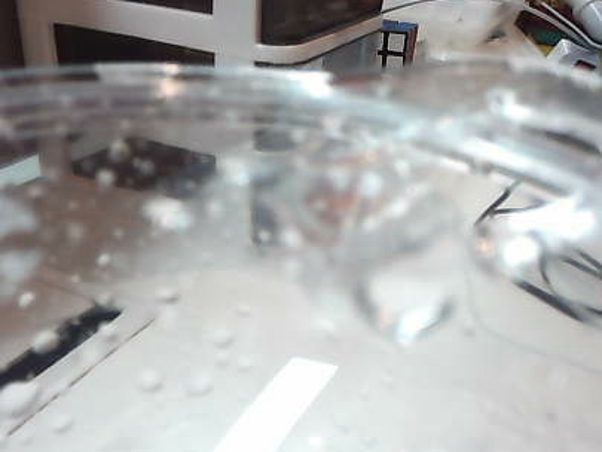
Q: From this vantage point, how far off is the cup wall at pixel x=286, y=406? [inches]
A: 9.7 in.
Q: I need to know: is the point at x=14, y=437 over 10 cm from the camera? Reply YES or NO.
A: YES.
